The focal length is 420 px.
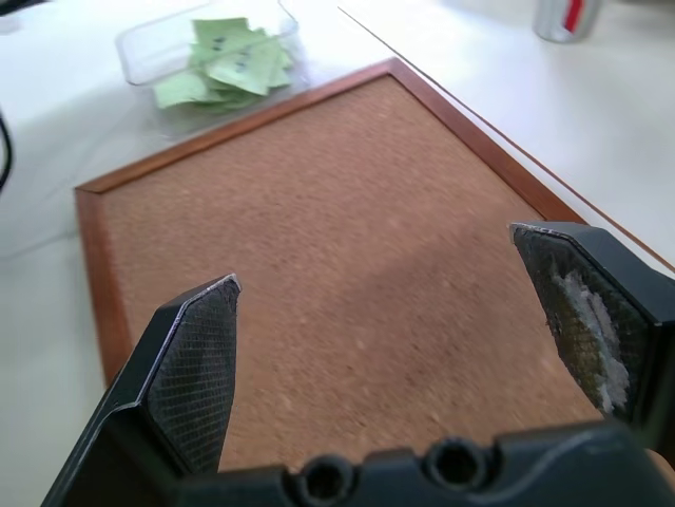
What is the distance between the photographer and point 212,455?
2.97 inches

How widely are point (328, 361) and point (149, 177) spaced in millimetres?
205

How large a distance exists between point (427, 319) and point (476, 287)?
0.037 m

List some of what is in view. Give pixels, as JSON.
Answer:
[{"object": "clear box", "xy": [210, 52]}]

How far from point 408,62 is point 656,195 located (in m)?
0.239

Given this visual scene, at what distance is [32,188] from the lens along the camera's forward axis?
13.32 inches

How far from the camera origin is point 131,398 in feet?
0.198

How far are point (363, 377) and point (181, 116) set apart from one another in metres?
0.276

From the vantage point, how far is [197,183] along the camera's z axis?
31.3 centimetres

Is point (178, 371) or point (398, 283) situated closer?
point (178, 371)

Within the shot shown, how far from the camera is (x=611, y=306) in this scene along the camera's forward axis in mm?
65

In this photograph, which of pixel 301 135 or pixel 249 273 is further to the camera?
pixel 301 135

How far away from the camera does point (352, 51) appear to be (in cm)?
41.5

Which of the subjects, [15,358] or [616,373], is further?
[15,358]

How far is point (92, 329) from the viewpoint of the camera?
0.259m

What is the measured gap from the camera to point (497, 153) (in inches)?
11.98

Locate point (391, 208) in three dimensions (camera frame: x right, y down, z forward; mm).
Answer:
(40, -31, 285)

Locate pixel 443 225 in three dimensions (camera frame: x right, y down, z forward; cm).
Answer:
(7.3, -1.8, 27.3)
